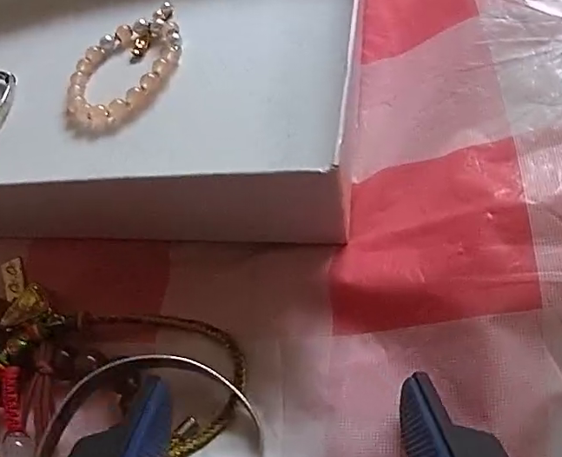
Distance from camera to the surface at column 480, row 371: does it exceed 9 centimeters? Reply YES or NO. YES.
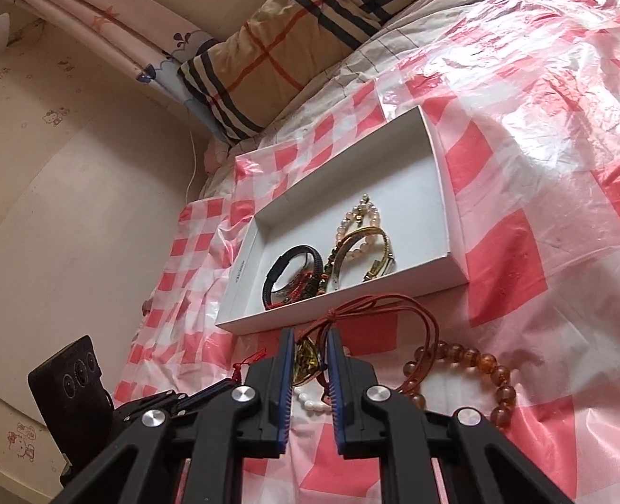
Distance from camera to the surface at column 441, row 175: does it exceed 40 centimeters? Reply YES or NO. NO.
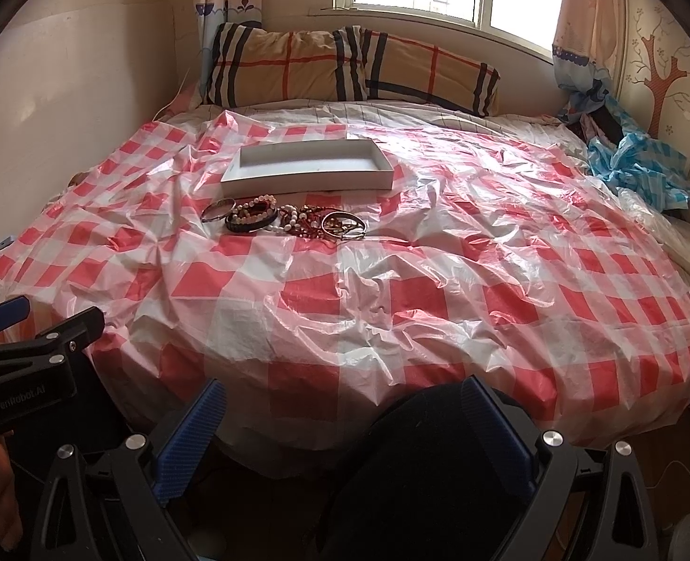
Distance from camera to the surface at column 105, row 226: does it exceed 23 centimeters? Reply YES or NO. YES.
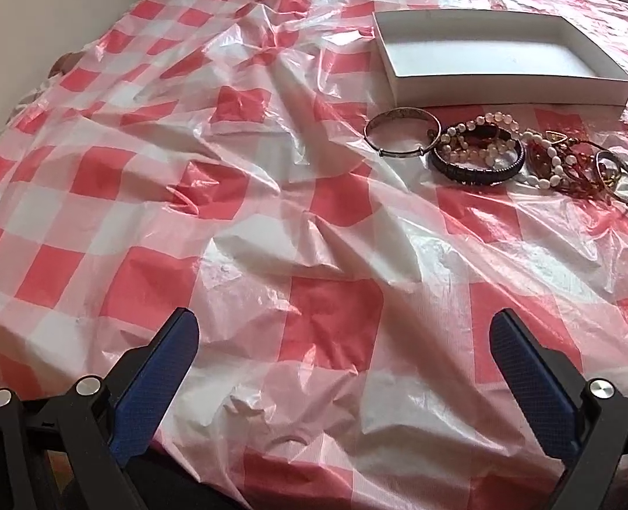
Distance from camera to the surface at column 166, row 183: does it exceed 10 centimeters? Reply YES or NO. YES.
